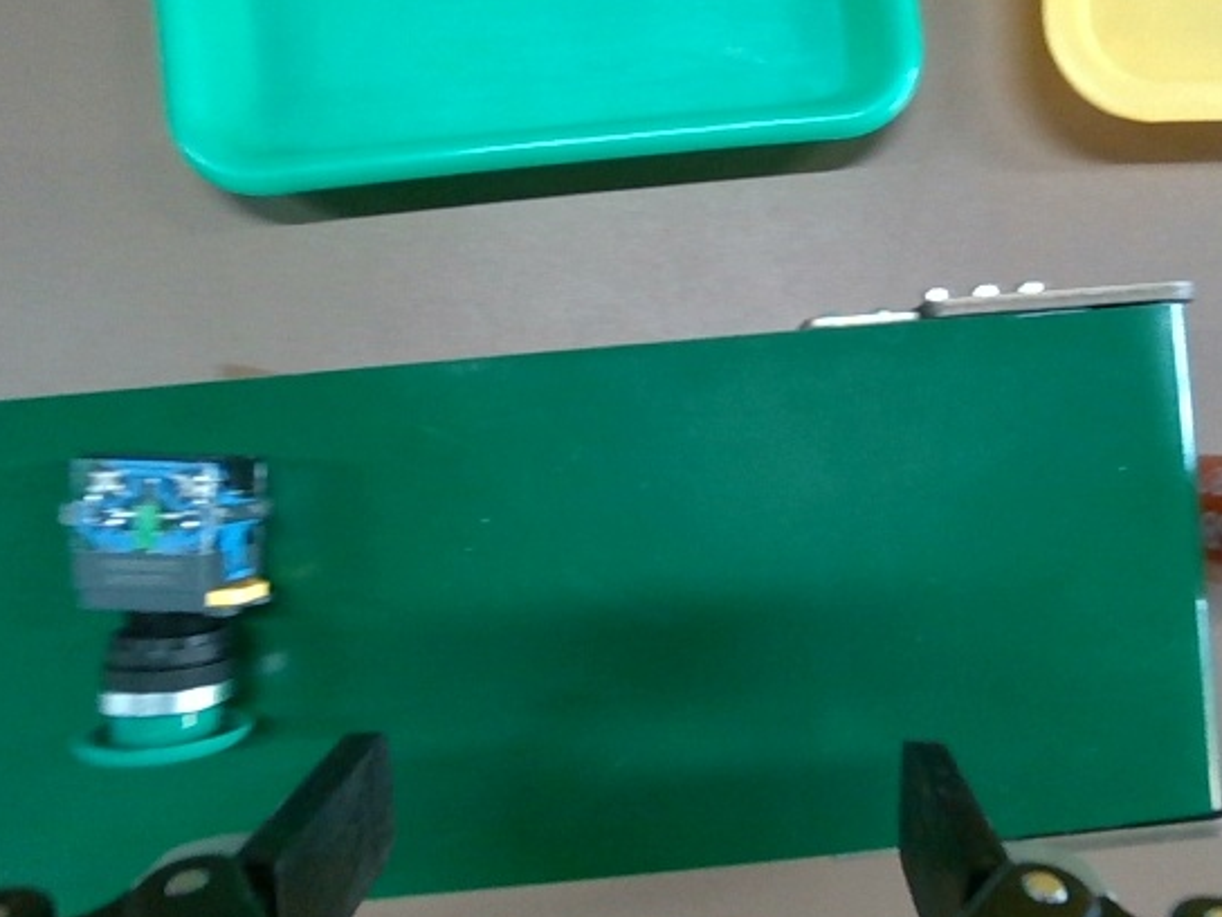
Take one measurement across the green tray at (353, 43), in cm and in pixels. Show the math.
Physical size ≈ 25.2 cm
Edges: (162, 48), (919, 48)
Size in the image = 919 - 162 = 757 px
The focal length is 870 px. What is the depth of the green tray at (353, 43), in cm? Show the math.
Distance from the camera = focal length * physical size / size in the image = 870 * 25.2 / 757 = 29.0 cm
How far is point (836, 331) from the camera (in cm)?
24.3
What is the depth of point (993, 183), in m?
0.315
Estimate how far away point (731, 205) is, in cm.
31.4
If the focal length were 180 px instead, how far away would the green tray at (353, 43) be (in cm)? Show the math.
Distance from the camera = focal length * physical size / size in the image = 180 * 25.2 / 757 = 6.0 cm
